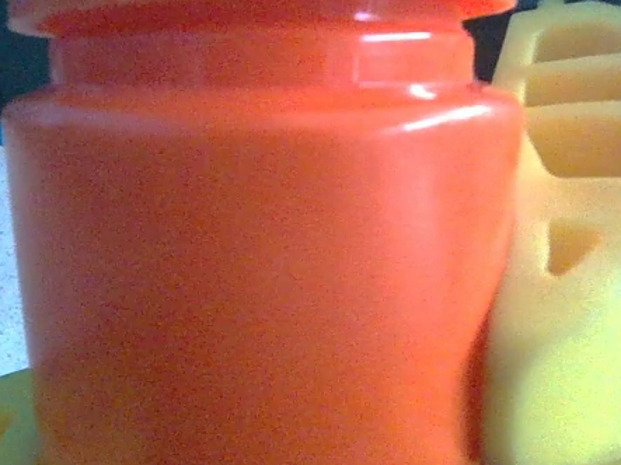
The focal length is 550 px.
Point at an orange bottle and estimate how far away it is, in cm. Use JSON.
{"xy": [262, 161], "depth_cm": 4.1}
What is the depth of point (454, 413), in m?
0.05
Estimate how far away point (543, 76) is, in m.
0.07
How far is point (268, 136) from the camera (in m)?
0.04
